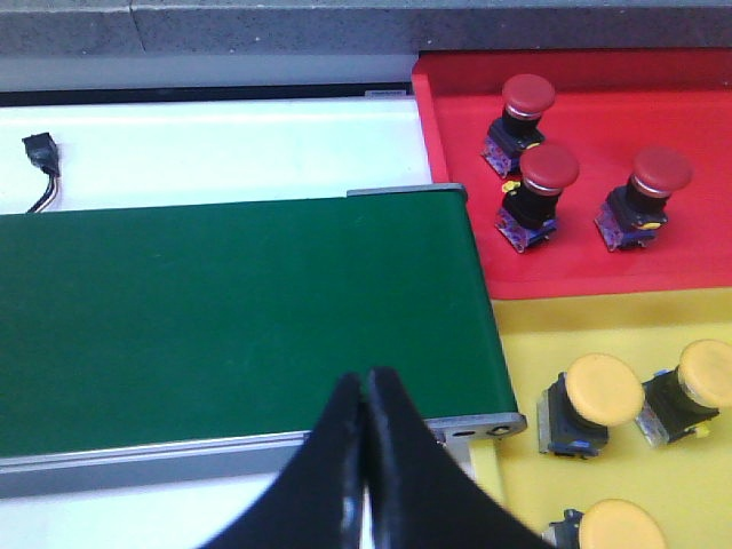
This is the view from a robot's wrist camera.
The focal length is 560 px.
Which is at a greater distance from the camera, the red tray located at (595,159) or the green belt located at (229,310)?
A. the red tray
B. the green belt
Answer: A. the red tray
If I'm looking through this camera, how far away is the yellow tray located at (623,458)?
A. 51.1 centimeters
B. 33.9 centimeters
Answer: B. 33.9 centimeters
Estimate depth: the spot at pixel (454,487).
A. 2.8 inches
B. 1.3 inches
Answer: A. 2.8 inches
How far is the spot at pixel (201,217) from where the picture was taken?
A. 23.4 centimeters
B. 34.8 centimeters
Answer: B. 34.8 centimeters
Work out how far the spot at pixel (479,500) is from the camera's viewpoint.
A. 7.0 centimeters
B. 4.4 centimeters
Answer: A. 7.0 centimeters
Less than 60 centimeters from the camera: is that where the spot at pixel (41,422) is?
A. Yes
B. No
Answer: A. Yes
